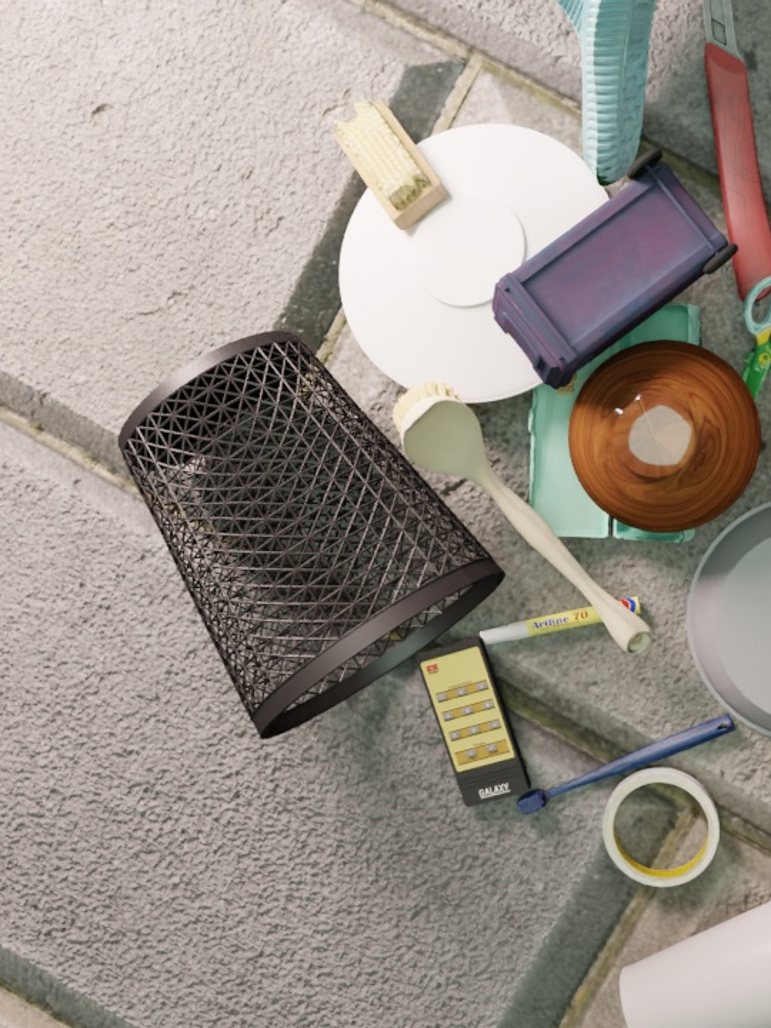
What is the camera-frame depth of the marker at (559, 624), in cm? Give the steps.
Opposite edges: (481, 638), (640, 604)
Actual span across the view ≈ 13.2 cm
Apparent span = √((640 − 481)² + (638 − 604)²) = 163 px
Focal length ≈ 1310 px
Distance = focal length × actual span ÷ apparent span = 1310 × 13.2 ÷ 163 = 106.1 cm
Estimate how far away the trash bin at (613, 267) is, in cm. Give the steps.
Opposite edges: (514, 340), (696, 201)
Actual span across the view ≈ 16.7 cm
Apparent span = √((696 − 514)² + (340 − 201)²) = 229 px
Distance = focal length × actual span ÷ apparent span = 1310 × 16.7 ÷ 229 = 95.5 cm
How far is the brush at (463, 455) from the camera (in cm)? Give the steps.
Opposite edges: (401, 396), (649, 644)
Actual span across the view ≈ 27.1 cm
Apparent span = √((649 − 401)² + (644 − 396)²) = 351 px
Distance = focal length × actual span ÷ apparent span = 1310 × 27.1 ÷ 351 = 101.1 cm
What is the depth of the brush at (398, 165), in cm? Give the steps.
Opposite edges: (354, 106), (432, 211)
Actual span across the view ≈ 10.3 cm
Apparent span = √((432 − 354)² + (211 − 106)²) = 131 px
Distance = focal length × actual span ÷ apparent span = 1310 × 10.3 ÷ 131 = 103.0 cm
